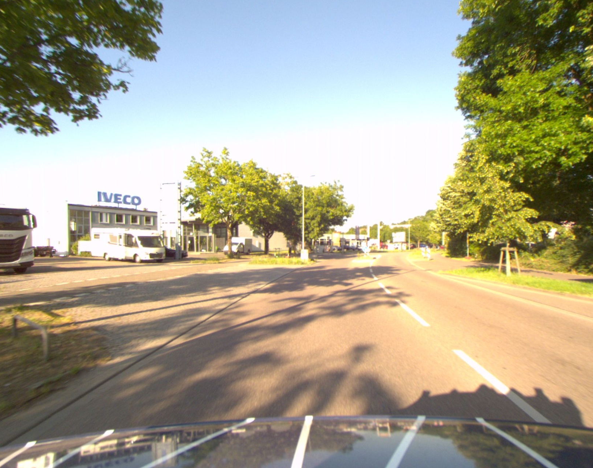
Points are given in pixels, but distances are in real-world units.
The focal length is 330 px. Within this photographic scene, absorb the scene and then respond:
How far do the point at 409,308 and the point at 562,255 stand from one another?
16.5m

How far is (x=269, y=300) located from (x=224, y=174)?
22.3 meters

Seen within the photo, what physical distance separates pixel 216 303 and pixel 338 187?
180 feet

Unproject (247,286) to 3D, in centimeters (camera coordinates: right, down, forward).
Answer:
(-201, 221, 1385)

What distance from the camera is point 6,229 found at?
16.3m

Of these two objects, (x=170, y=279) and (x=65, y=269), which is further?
(x=65, y=269)

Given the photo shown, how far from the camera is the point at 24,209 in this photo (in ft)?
56.8

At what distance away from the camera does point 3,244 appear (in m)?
16.1

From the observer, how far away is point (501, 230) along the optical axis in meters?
14.5

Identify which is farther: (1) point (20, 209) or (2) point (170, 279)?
(1) point (20, 209)

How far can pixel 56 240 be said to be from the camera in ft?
127

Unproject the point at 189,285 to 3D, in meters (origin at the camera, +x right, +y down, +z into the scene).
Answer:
(-4.25, 2.11, 13.50)

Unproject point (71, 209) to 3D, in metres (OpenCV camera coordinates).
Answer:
(-24.80, -2.70, 38.06)

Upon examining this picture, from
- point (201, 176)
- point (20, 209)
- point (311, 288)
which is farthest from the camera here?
point (201, 176)

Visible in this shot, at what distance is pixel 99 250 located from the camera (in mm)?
29526

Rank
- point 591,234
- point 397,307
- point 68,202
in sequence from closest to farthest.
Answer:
point 397,307 → point 591,234 → point 68,202

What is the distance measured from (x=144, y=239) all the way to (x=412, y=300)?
2477cm

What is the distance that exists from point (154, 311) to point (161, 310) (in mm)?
197

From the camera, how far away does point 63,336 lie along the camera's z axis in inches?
246

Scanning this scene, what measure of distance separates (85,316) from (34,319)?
0.97 meters

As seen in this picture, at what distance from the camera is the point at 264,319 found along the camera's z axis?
7744 millimetres

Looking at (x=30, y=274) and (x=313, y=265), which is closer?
(x=30, y=274)

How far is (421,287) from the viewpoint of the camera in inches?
525
